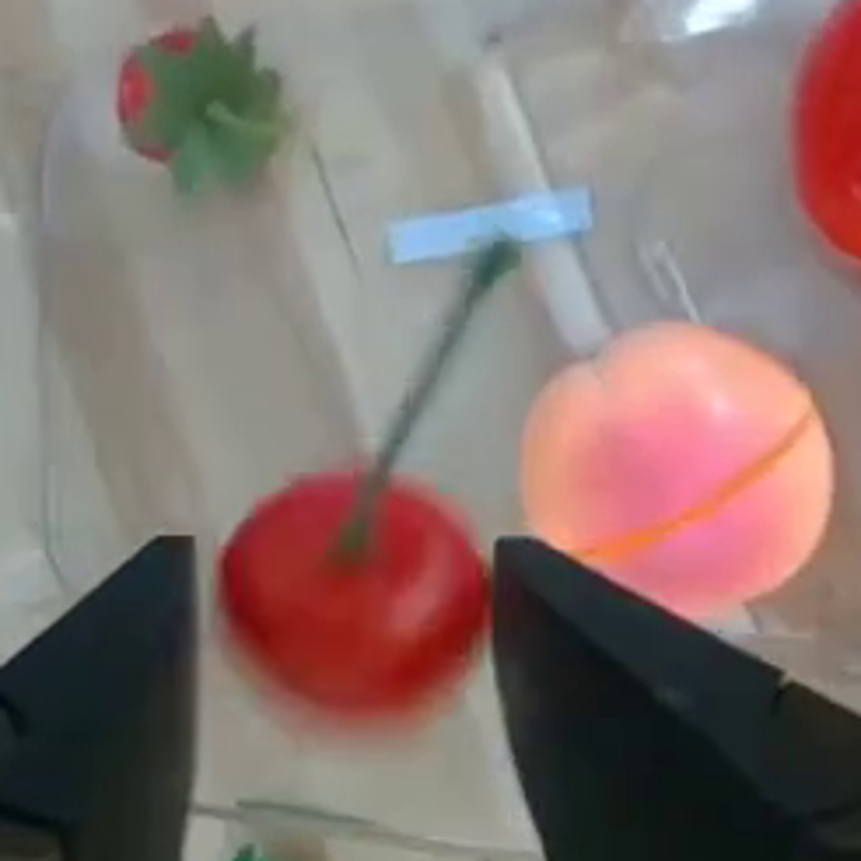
(1) If a scanner swept across the photo starting from its right edge, which would it reach first, the red cherry near (348, 596) or the strawberry near (204, 99)?
Solution: the red cherry
(2) Suppose the peach and the red cherry near (348, 596) trade spots. Would the peach then be the one farther right in the image?
Solution: no
(3) If each half of the frame held a separate inventory, which half's inventory, left or right, would contain the peach?
Solution: right
(4) If the photo were mistakenly rotated 180 degrees and then flipped top-to-bottom, which side of centre would the strawberry near (204, 99) be on, right or left?
Solution: right
